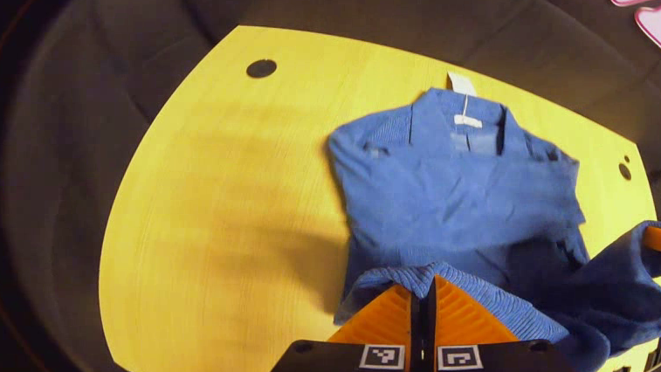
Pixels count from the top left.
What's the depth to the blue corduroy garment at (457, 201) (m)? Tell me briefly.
Measured from the camera, the blue corduroy garment at (457, 201) is 0.339m away.

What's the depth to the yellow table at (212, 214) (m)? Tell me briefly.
Measured from the camera, the yellow table at (212, 214) is 0.357m away.

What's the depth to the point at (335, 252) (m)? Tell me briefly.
Measured from the camera, the point at (335, 252) is 0.333m away.

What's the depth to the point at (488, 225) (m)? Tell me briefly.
Measured from the camera, the point at (488, 225) is 0.318m away.

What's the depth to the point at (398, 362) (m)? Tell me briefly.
Measured from the camera, the point at (398, 362) is 0.067m away.

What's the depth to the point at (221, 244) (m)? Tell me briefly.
Measured from the camera, the point at (221, 244) is 0.339m away.

